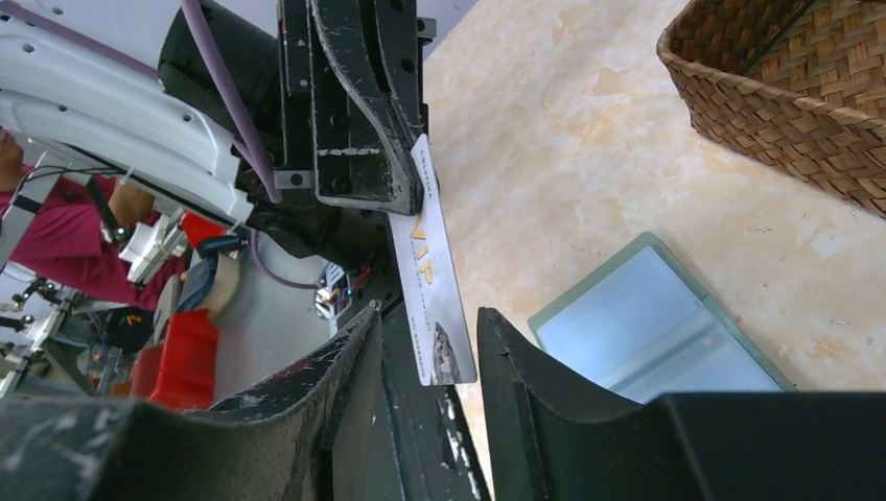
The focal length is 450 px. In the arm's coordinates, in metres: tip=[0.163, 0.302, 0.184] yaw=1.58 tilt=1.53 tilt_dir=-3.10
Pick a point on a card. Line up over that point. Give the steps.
Card: at (432, 297)
Where the gripper would land: (442, 321)
Error right in the picture ≈ -0.004 m
Error up in the picture ≈ 0.011 m
Picture right, in the arm's axes = (cos(yaw), sin(yaw)) = (cos(1.58), sin(1.58)) = (-0.009, 1.000)
Picture up, in the arm's axes = (-sin(yaw), cos(yaw)) = (-1.000, -0.009)
Move = error right × picture right + error up × picture up = -0.004 × (-0.009, 1.000) + 0.011 × (-1.000, -0.009) = (-0.011, -0.004) m
Goal = tip + move = (0.163, 0.302) + (-0.011, -0.004) = (0.152, 0.298) m
Distance to move = √((-0.011)² + (-0.004)²) = 0.012 m
Lined up before the move (within 0.02 m)? 0.012 < 0.02, so yes
